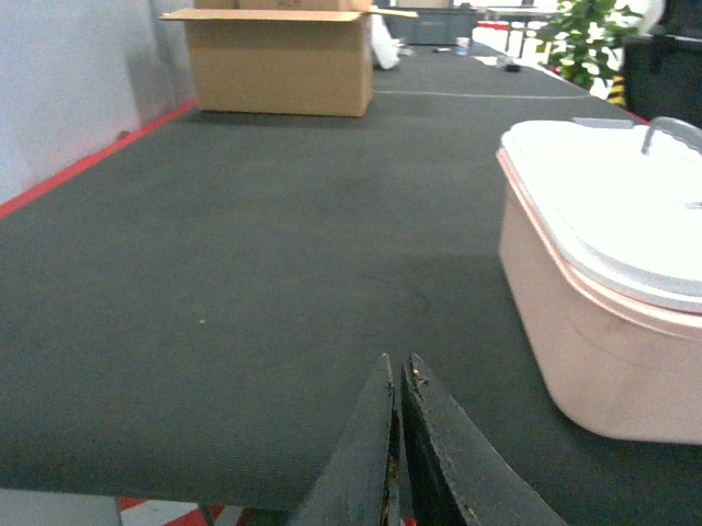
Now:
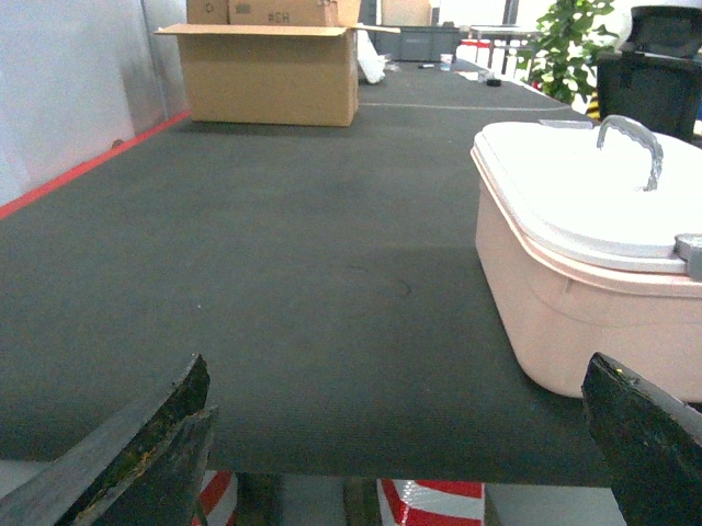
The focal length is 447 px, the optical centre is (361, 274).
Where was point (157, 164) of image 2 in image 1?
[163, 158]
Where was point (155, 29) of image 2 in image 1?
[160, 14]
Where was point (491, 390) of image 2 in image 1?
[519, 425]
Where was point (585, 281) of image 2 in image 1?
[637, 321]
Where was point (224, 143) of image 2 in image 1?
[232, 134]
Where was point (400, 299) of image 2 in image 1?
[418, 315]
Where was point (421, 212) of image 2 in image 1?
[439, 213]
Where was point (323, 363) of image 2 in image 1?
[334, 390]
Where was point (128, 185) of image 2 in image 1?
[132, 182]
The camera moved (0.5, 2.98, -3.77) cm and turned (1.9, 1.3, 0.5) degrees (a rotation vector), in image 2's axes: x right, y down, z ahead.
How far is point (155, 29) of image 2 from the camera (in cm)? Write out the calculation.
Same point in image 1: (160, 14)
Lens distortion: small
With the camera's turn undone = (160, 14) rotated by (-1.9, -1.3, -0.5) degrees = (149, 33)
Parallax in x = 149 − 155 = -6 px, too small to triangulate
Depth ≈ 122.2 cm
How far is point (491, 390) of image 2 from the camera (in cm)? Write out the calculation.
Same point in image 1: (519, 425)
Lens distortion: small
With the camera's turn undone = (519, 425) rotated by (-1.9, -1.3, -0.5) degrees = (511, 439)
Parallax in y = 439 − 390 = 49 px
Pixels from centre = 439 − 274 = 165 px
Depth = (focal length × move down − pixels from centre × move ahead) / parallax = (447 × 2.98 − 165 × (-3.77)) / 49 = (1332.06 − (-622.05)) / 49 = 1954.11 / 49 = 39.9 cm
